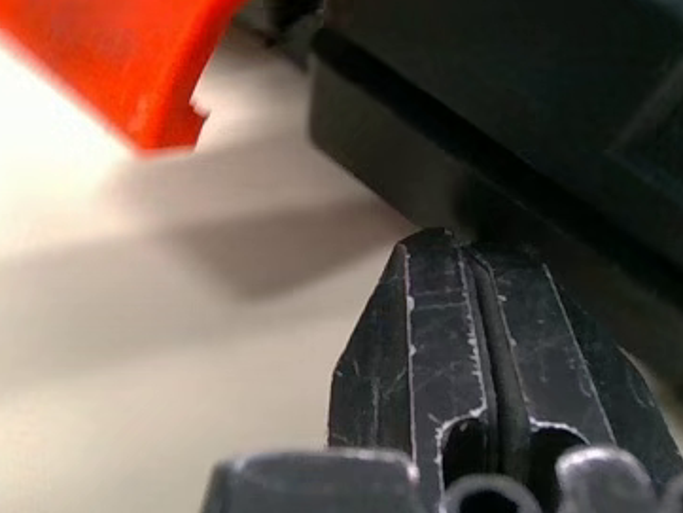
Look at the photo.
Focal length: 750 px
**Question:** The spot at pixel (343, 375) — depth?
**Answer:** 0.068 meters

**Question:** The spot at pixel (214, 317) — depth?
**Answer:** 0.105 meters

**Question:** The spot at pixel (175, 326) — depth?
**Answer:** 0.104 meters

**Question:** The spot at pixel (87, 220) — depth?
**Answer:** 0.109 meters

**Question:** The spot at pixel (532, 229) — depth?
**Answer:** 0.079 meters

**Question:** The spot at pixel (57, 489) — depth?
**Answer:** 0.094 meters

